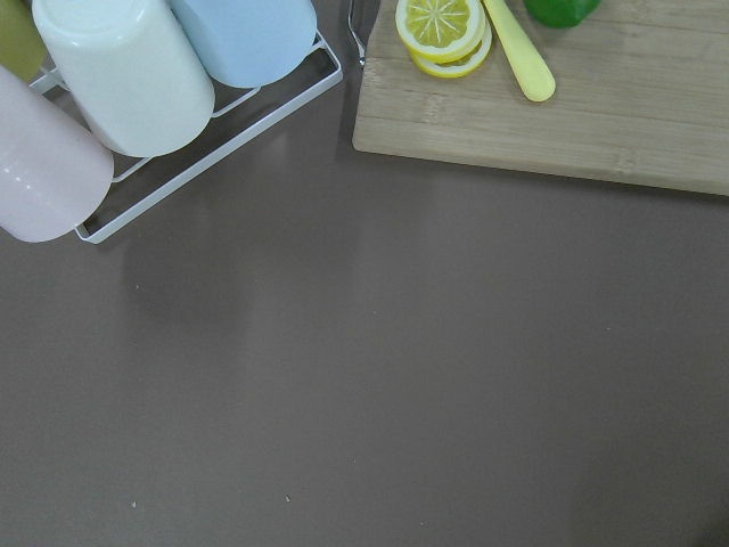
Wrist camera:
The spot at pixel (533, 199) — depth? 376 millimeters
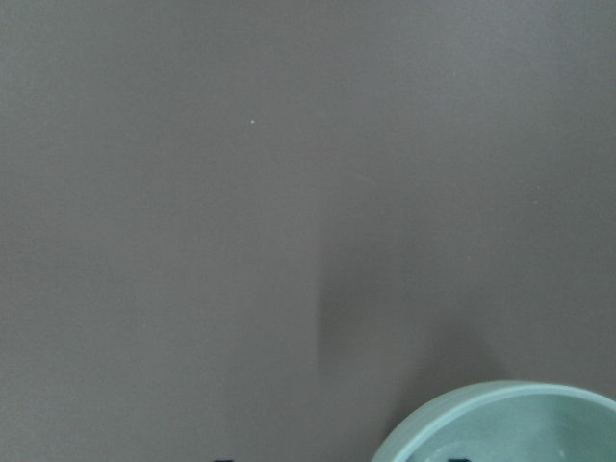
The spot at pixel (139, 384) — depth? 198 millimeters
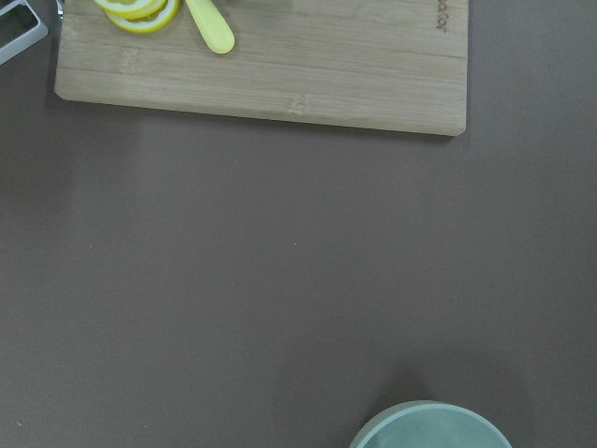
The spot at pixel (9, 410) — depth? 326 millimeters
